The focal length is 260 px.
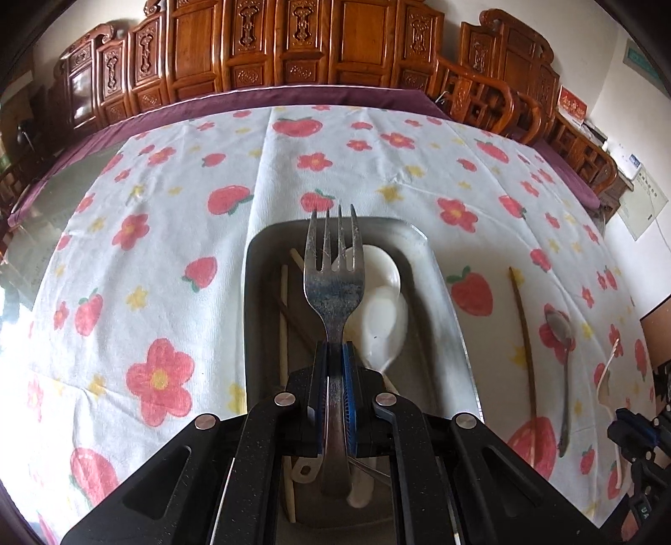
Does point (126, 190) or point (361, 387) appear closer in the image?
point (361, 387)

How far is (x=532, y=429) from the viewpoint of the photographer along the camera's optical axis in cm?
15.1

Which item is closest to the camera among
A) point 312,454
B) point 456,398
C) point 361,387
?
point 312,454

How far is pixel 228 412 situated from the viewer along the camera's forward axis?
0.497 ft

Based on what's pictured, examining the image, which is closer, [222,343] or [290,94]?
[222,343]

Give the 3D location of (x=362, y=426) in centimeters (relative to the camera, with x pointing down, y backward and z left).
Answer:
(4.3, -7.0, -0.8)

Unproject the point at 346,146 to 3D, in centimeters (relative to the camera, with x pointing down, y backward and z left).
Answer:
(-19.5, -32.8, -1.6)

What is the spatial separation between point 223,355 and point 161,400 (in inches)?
2.58

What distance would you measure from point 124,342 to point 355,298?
20.2cm

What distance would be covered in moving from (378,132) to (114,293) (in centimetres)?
42.6

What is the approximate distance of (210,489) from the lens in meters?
0.046

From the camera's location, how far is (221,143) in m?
0.322

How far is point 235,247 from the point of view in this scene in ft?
0.731

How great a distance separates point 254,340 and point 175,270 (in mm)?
128

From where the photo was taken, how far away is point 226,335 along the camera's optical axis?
0.592 feet

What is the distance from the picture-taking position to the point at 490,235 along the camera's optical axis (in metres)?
0.262

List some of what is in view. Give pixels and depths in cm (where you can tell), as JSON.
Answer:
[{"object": "metal fork", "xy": [334, 268]}, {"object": "open metal box", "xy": [445, 294], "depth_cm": 15.1}]

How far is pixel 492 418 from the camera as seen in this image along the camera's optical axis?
0.159 metres
